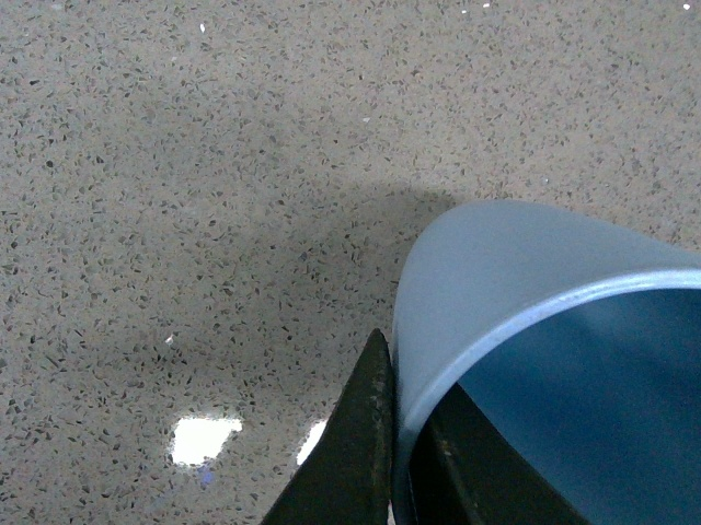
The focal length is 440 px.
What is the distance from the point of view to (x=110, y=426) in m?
0.161

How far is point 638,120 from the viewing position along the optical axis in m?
0.224

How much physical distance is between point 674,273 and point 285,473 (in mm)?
153

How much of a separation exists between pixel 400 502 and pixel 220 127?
0.529ft

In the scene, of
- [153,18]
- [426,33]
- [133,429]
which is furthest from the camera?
[426,33]

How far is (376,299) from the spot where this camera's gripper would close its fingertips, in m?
0.086

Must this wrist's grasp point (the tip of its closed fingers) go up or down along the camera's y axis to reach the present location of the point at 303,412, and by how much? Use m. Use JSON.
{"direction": "down", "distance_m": 0.037}

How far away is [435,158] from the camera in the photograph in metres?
0.201

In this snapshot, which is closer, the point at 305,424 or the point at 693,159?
the point at 305,424

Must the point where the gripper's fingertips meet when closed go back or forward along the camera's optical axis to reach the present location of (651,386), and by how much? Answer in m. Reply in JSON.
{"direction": "forward", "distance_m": 0.018}

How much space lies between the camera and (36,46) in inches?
6.89

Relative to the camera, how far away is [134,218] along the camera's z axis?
17.3 centimetres

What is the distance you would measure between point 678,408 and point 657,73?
7.86 inches

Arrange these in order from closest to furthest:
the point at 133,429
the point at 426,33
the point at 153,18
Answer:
the point at 133,429 → the point at 153,18 → the point at 426,33

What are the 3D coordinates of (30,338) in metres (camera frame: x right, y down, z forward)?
(-0.118, 0.026, 0.160)

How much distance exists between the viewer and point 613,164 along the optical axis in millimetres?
218

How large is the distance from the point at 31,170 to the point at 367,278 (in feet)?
0.457

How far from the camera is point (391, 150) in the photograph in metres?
0.198

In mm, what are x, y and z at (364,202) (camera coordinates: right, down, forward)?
(6, -29, 192)

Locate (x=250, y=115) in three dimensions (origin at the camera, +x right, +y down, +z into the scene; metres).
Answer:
(-0.043, -0.066, 0.187)

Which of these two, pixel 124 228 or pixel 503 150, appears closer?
pixel 124 228

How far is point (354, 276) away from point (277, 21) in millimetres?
120

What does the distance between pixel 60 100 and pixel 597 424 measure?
0.738 ft

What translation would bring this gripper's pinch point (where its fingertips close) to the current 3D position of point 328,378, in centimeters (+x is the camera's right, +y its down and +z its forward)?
(-1.8, 2.4, 7.7)

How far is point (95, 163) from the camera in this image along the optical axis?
0.567 ft

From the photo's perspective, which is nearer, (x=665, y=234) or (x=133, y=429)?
(x=133, y=429)

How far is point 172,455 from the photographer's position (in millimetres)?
164
